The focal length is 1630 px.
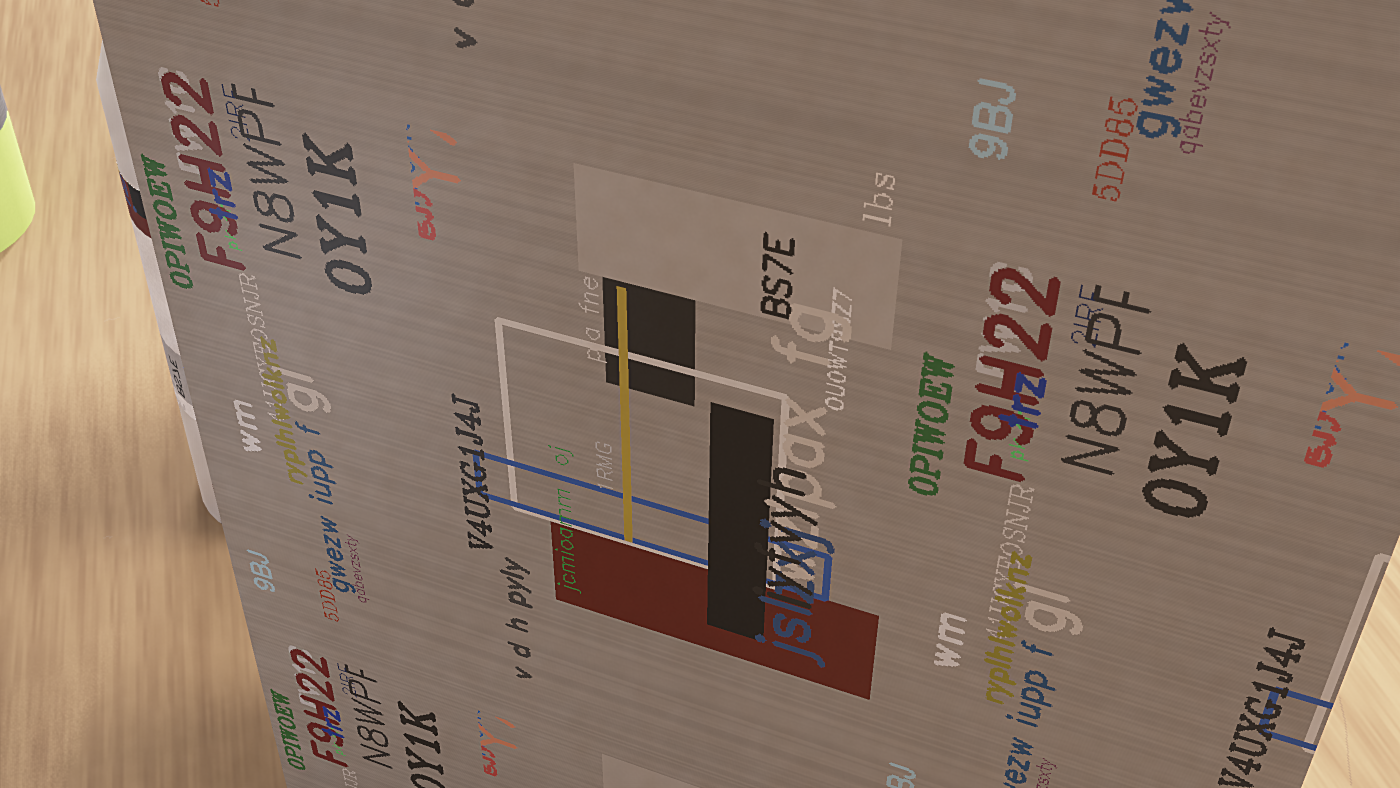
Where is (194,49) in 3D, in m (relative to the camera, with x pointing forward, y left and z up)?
(0.254, 0.079, 0.054)

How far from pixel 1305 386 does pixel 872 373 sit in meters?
0.060

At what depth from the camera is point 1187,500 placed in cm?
23.0

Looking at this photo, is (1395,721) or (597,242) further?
(1395,721)

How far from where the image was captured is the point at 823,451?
0.252 m

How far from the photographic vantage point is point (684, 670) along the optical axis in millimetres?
298

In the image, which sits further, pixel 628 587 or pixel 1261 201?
pixel 628 587

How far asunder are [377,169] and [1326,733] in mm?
298

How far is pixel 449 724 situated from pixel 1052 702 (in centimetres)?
13.3

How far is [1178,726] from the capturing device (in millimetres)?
257

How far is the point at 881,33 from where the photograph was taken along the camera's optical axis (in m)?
0.206

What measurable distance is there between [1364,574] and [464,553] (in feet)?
0.511

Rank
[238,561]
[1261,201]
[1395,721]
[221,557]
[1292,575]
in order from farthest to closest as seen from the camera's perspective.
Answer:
[221,557], [1395,721], [238,561], [1292,575], [1261,201]

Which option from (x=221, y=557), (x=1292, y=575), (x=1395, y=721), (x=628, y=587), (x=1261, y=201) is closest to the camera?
(x=1261, y=201)

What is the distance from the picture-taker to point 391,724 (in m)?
0.348

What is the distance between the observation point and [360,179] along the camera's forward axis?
0.256 metres

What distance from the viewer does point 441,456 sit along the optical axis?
289 mm

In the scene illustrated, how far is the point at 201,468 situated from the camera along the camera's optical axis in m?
0.470

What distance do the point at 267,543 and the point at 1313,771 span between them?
0.871ft

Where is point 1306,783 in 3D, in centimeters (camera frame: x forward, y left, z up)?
(41.1, -15.3, -9.8)

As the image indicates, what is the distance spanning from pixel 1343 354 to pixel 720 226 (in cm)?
8.5

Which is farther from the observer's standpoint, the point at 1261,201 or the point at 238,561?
the point at 238,561

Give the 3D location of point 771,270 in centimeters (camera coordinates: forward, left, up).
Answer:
(23.5, -1.0, 1.8)
